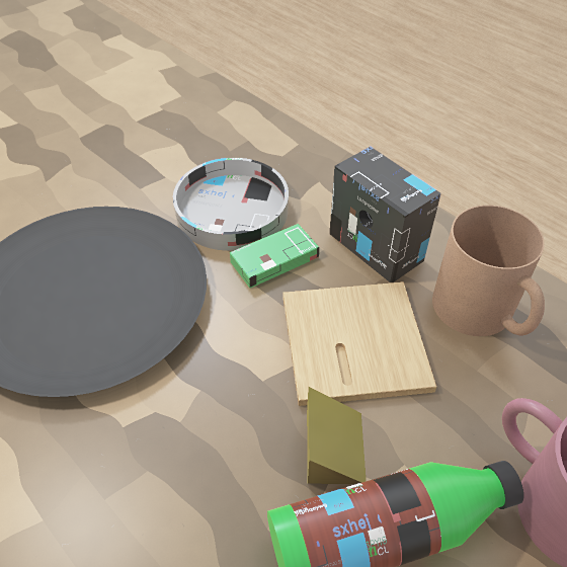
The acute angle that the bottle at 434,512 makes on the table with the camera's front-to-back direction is 73°.
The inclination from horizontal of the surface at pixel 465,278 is 90°.
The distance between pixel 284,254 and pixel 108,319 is 7 inches.
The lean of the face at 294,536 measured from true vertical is 90°.
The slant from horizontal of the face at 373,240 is 90°.
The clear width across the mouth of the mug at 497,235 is 3 inches.
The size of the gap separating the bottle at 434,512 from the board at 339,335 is 3 inches.
